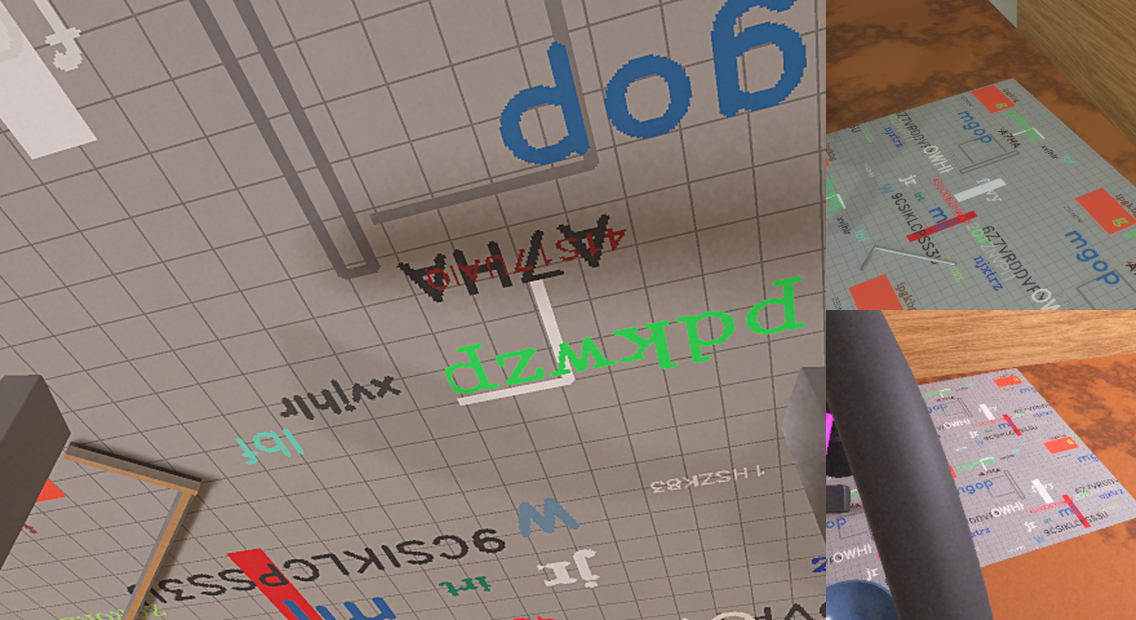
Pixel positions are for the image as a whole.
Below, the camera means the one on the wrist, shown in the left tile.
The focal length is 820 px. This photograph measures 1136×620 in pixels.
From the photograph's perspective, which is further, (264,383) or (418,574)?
(418,574)

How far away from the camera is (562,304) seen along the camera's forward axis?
13.9 centimetres

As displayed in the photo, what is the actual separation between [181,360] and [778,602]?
0.16 meters

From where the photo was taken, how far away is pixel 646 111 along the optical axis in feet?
0.37

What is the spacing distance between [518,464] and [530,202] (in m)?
0.07

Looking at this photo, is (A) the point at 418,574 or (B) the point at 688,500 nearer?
(B) the point at 688,500

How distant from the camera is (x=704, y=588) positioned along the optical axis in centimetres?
20.0

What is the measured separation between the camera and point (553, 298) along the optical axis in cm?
13.9

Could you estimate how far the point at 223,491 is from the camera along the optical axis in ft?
0.60

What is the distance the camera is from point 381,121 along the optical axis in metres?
0.12

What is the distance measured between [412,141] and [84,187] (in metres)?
0.05

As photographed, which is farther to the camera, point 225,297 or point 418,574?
point 418,574

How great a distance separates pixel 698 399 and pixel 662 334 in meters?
0.02

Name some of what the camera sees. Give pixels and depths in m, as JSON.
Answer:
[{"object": "hex key", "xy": [171, 522], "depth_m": 0.186}]

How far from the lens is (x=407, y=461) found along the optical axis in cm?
17.2

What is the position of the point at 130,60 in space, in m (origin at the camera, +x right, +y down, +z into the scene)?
(-0.039, -0.034, 0.115)

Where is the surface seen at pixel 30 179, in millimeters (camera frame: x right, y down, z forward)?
(-59, -20, 129)

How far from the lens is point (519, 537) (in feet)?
0.62
